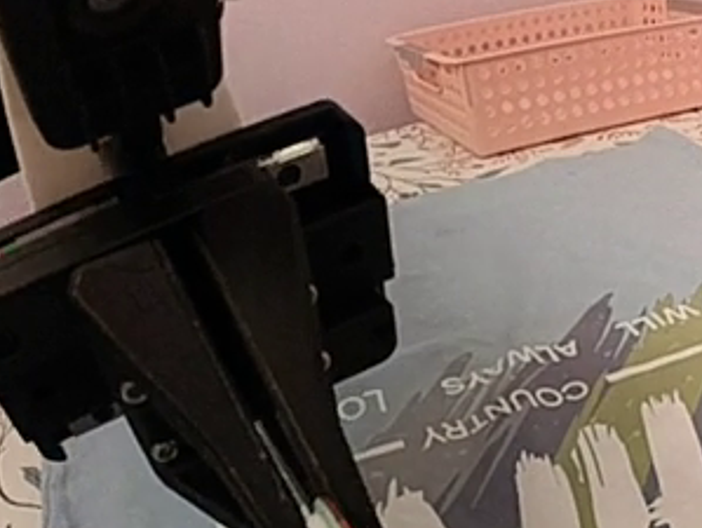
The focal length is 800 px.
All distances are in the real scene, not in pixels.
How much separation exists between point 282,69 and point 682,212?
0.447 m

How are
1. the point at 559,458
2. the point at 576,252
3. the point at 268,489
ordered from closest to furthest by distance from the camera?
the point at 268,489, the point at 559,458, the point at 576,252

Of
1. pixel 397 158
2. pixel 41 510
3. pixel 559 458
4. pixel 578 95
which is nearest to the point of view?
pixel 559 458

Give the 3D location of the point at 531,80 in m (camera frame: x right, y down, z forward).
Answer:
(0.139, -0.144, 0.605)

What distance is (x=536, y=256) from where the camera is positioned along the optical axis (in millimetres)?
436

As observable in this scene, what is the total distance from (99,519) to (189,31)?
0.238m

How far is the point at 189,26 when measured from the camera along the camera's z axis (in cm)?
12.6

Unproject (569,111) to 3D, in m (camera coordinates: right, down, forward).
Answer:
(0.173, -0.125, 0.621)

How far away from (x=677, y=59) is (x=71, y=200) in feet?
1.919

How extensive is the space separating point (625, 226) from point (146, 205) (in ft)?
1.144

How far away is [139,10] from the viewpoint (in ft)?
0.392

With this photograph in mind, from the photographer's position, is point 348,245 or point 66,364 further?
point 348,245

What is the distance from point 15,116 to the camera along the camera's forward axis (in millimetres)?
160

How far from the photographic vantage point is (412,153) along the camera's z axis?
2.206 ft

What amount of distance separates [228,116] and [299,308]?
5.8 cm

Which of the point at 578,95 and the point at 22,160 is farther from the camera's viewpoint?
the point at 578,95

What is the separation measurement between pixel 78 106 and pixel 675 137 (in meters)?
0.527

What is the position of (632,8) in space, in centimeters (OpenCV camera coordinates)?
(29.6, -28.0, 79.5)

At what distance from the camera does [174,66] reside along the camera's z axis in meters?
0.132

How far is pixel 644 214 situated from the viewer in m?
0.457

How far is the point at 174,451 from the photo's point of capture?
0.564 ft

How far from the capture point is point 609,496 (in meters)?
0.256
